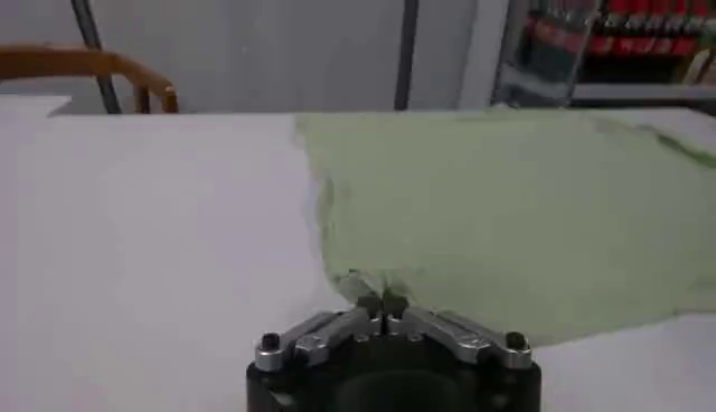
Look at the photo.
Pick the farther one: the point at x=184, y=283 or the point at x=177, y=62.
The point at x=177, y=62.
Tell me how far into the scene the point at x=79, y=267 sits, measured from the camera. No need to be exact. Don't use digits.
Thirty centimetres.
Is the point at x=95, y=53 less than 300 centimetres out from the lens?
Yes.
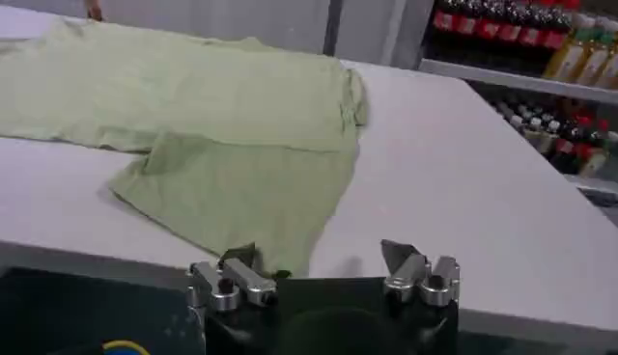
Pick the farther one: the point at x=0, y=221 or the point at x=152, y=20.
The point at x=152, y=20.
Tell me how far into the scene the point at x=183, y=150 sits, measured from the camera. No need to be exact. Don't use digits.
Thirty-two centimetres.
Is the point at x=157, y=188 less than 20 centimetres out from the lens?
No.
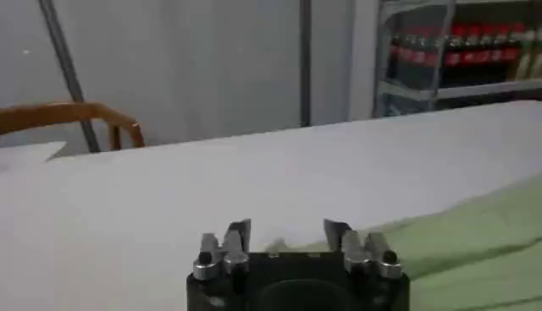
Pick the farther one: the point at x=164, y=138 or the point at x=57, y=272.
The point at x=164, y=138.
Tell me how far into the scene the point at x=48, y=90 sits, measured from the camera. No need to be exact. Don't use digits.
One hundred forty centimetres.
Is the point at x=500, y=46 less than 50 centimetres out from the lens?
No.
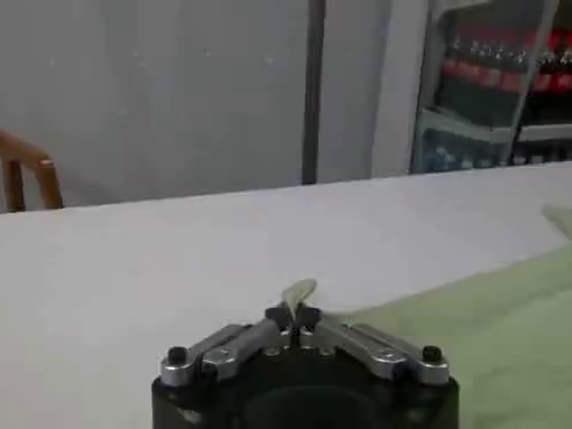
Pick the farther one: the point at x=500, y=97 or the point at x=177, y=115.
The point at x=177, y=115.
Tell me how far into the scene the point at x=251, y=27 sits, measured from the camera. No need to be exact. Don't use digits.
One hundred thirty-eight centimetres.
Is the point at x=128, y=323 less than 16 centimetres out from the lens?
No.
